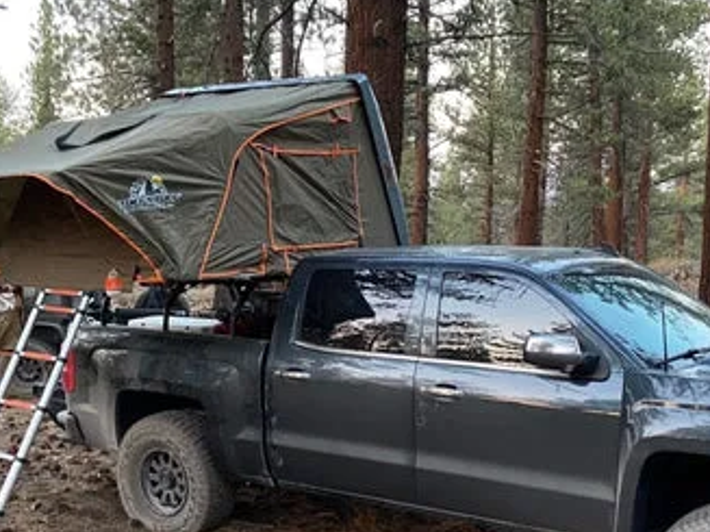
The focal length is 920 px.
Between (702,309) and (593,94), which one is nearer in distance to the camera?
(702,309)

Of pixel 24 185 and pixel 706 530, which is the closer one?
pixel 706 530

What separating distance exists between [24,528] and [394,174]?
3356 mm

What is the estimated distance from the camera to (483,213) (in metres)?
37.4

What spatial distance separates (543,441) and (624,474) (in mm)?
401

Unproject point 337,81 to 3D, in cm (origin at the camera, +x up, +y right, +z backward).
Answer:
(122, -11, -621)

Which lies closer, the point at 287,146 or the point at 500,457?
the point at 500,457

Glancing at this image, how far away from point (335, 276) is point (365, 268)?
204 millimetres

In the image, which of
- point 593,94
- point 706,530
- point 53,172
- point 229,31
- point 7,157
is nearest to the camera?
point 706,530

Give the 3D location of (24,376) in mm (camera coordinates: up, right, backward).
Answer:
(-1276, -3781, -10580)

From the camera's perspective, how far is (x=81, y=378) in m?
6.06

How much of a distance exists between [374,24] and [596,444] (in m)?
5.15

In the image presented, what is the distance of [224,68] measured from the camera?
1414cm

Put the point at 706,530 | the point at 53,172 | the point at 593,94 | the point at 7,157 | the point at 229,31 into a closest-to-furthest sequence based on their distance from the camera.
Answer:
the point at 706,530, the point at 53,172, the point at 7,157, the point at 229,31, the point at 593,94

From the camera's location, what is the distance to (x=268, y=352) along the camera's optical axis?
17.4ft

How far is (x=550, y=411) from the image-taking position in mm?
4183

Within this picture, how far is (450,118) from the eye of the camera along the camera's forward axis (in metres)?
32.2

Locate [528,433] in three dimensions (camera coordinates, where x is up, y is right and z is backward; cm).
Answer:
(-79, 82, -424)

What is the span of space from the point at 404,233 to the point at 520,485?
2603mm

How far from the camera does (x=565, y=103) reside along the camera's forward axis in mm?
24871

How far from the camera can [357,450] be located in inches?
191

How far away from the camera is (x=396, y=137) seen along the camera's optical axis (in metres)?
8.38

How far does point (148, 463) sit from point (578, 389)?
9.47 ft
